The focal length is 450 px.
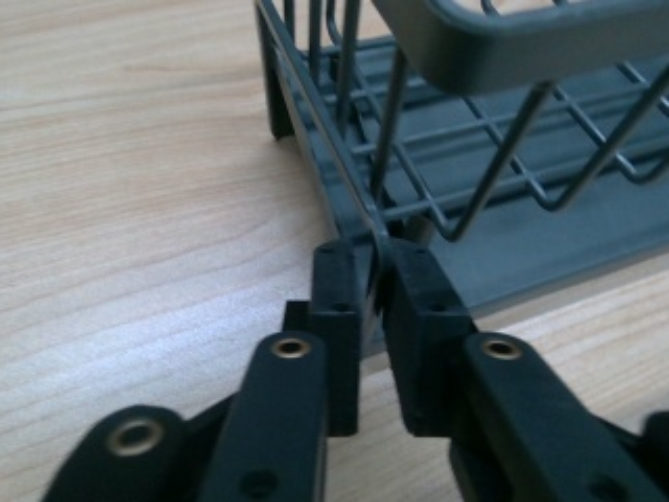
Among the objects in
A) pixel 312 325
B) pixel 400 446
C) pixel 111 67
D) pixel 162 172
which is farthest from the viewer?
pixel 111 67

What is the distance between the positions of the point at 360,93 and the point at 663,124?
111 millimetres

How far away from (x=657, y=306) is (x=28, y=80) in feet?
0.824

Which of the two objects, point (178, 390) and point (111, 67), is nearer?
point (178, 390)

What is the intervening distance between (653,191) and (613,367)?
0.189 feet

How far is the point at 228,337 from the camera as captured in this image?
134 mm

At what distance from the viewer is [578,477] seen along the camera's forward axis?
0.048 meters

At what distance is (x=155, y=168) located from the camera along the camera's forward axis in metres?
0.163

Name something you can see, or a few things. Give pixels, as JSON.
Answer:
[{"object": "basket", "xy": [509, 157]}]

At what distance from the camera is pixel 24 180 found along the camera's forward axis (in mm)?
156

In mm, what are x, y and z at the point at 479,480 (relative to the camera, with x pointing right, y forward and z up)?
(21, 64, -32)

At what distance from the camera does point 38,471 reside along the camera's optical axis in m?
0.112

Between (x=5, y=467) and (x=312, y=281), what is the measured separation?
0.098 m

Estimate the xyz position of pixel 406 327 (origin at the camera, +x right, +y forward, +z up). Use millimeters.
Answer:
(13, 80, -13)

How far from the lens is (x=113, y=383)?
0.124 metres

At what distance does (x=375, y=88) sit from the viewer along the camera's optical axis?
15.2cm

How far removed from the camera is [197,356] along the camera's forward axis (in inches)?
5.13
